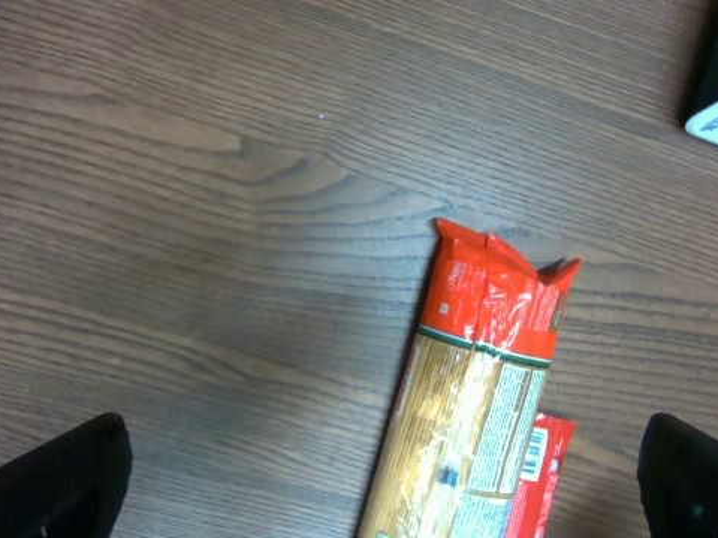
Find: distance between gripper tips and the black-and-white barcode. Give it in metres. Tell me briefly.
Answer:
It measures 0.243 m.
